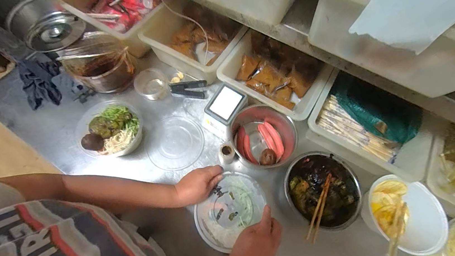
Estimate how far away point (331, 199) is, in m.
0.472
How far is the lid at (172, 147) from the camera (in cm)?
58.3
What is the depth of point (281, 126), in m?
0.513
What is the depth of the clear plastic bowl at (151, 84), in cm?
63.7
